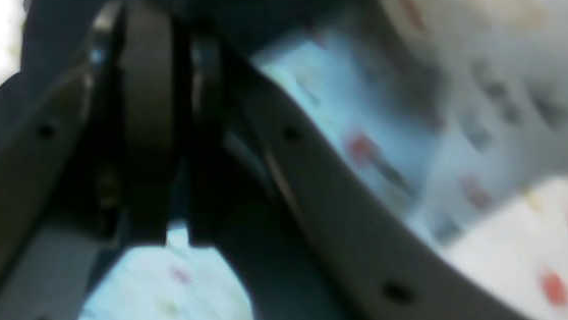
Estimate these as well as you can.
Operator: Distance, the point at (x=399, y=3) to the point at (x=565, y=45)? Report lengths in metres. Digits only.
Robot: 0.060
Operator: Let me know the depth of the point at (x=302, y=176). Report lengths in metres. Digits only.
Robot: 0.078
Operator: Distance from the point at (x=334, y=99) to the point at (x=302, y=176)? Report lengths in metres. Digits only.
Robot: 0.188
